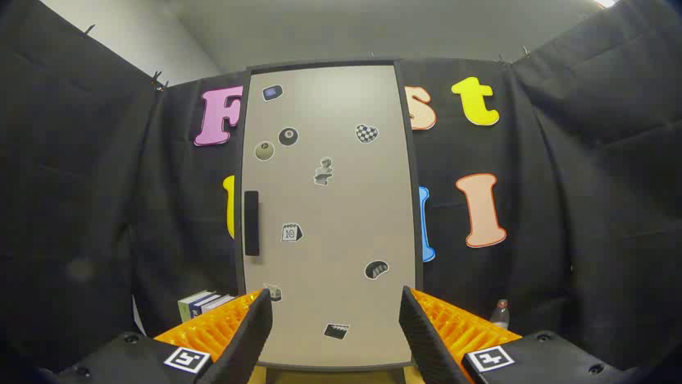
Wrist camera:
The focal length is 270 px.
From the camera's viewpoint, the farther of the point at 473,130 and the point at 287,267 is the point at 473,130.
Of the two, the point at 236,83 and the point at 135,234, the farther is the point at 236,83.
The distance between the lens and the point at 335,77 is 56.6 centimeters.
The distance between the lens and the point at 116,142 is 86.5 centimeters.
